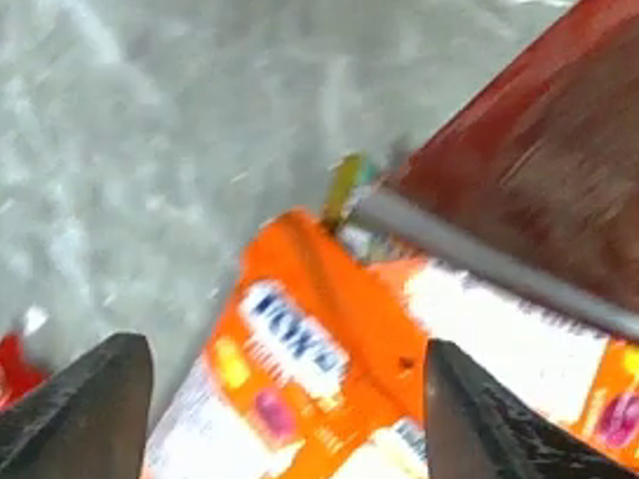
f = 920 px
What is the depth value of the spot at pixel (x=508, y=177) in centimeters? Answer in JSON. -> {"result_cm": 13.1}
What is the depth value of the spot at pixel (x=534, y=186) in centimeters? Answer in JSON. -> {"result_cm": 13.4}
What is the depth value of the spot at pixel (x=318, y=172) in centimeters? Answer in JSON. -> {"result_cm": 34.2}
